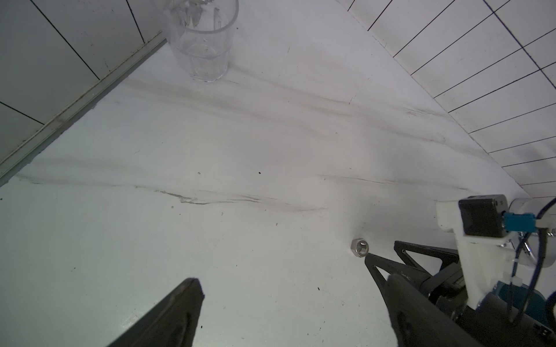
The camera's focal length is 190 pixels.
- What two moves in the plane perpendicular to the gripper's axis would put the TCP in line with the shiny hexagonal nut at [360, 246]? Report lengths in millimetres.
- Right by 114 millimetres and down by 140 millimetres.
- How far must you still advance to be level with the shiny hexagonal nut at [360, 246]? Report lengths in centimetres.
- 15.7 centimetres.
